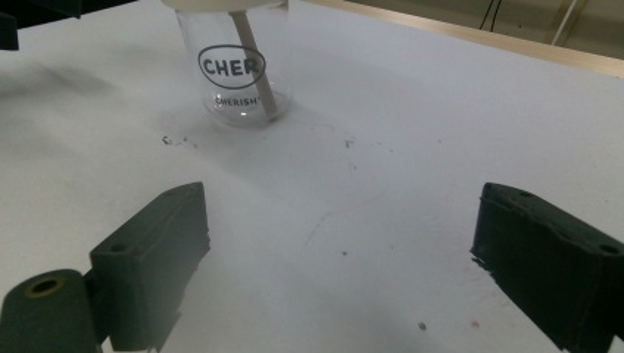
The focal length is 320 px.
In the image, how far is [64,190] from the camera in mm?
198

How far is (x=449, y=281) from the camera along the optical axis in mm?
148

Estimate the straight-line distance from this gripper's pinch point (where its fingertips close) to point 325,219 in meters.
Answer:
0.066

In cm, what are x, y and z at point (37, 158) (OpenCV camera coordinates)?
(-19.2, -1.3, 22.2)

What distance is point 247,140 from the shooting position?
229 mm

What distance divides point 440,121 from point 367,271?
0.142 metres

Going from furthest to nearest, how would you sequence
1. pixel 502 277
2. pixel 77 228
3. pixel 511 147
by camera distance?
pixel 511 147
pixel 77 228
pixel 502 277

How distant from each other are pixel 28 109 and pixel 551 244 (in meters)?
0.360

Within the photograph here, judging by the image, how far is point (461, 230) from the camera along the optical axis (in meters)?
0.169

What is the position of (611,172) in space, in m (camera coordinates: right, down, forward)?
(0.186, -0.002, 0.197)

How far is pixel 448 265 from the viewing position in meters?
0.154

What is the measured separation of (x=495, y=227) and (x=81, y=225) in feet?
0.659

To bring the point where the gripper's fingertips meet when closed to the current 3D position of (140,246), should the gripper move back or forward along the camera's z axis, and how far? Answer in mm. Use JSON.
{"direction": "back", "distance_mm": 49}

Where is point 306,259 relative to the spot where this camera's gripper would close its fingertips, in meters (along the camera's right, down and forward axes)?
(-0.011, 0.035, 0.046)

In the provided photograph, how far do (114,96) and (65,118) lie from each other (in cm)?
4.2

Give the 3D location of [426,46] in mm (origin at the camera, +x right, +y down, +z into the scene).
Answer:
(122, -138, 338)

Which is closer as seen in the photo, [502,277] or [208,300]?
[502,277]

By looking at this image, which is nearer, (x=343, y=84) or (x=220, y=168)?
(x=220, y=168)

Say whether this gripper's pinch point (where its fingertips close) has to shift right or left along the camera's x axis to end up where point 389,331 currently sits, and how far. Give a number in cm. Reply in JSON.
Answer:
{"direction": "right", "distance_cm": 2.4}

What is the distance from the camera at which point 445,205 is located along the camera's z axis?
7.13 inches

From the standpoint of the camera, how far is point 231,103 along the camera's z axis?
0.220 meters

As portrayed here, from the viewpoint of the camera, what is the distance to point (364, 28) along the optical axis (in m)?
0.380

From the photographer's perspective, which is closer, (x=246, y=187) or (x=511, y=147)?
(x=246, y=187)

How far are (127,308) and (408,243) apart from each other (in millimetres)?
133

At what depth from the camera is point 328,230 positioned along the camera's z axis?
0.171 m

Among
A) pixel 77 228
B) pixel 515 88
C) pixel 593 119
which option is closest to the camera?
pixel 77 228

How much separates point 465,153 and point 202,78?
18.3cm
